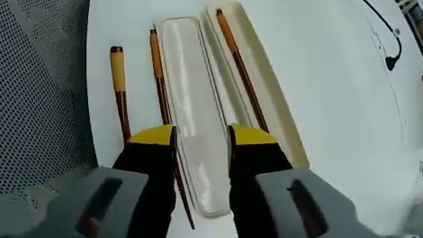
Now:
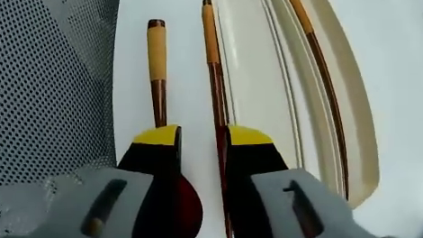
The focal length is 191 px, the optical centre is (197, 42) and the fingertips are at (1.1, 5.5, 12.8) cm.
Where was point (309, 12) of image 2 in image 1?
[235, 34]
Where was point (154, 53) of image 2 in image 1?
[116, 72]
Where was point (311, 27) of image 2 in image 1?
[237, 47]
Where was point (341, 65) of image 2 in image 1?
[264, 79]
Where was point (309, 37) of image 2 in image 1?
[234, 56]
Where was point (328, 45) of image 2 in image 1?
[252, 62]
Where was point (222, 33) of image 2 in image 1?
[165, 56]
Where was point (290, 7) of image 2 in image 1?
[218, 33]
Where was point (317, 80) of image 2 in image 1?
[239, 93]
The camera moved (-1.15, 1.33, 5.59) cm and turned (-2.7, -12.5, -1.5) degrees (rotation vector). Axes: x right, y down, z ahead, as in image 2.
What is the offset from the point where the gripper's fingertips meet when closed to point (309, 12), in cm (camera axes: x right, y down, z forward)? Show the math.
Same point in image 1: (235, 34)
Lens distortion: too large to triangulate
Estimated depth ≈ 17.1 cm
Right of the camera ≈ 11.5 cm
Down from the camera ≈ -3.1 cm
From the fingertips = (right, down, depth) - fingertips = (11.5, -3.1, 17.1) - (1.1, 5.5, 12.8) = (10.4, -8.6, 4.3) cm
If I closed now, would that point be between the fingertips? no
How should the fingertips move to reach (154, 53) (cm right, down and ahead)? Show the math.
Same point in image 1: (116, 72)
Lens distortion: small
With the camera's turn undone = (116, 72) rotated by (2.7, 12.5, 1.5) degrees = (161, 60)
Disparity in x = 161 - 154 = 7 px, too small to triangulate
Estimated depth ≈ 15.1 cm
Right of the camera = (x - centre x) × depth / focal length = (154 - 197) × 15.1 / 191 = -3.4 cm
Down from the camera = (y - centre y) × depth / focal length = (53 - 42) × 15.1 / 191 = 0.9 cm
From the fingertips = (right, down, depth) - fingertips = (-3.4, 0.9, 15.1) - (1.1, 5.5, 12.8) = (-4.5, -4.6, 2.3) cm
If I closed now, would that point be between the fingertips? no
